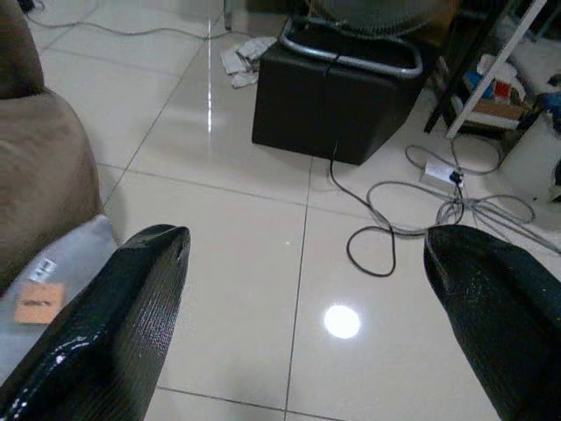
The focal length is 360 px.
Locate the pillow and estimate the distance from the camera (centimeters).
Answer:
(42, 294), 42.7 centimeters

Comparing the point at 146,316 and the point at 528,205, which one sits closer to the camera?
the point at 146,316

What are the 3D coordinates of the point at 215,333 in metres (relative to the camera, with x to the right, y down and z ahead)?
(-0.138, 0.271, 0.769)

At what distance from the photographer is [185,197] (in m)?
0.980

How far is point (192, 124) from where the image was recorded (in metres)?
1.179

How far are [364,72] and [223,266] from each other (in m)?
0.617

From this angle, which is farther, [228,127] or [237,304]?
[228,127]

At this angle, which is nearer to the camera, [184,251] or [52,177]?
[184,251]

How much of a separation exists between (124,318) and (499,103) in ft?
4.806

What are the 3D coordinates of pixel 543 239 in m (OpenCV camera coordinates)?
(0.792, 0.096, 1.066)

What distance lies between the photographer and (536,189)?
3.714ft

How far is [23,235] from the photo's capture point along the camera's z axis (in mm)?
501

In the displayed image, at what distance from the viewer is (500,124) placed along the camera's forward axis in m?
1.261

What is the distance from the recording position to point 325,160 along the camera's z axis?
1.158 m

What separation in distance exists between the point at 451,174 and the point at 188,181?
82.0 centimetres

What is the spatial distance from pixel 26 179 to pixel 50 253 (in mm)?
161

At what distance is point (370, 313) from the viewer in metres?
0.848

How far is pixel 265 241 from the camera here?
929mm
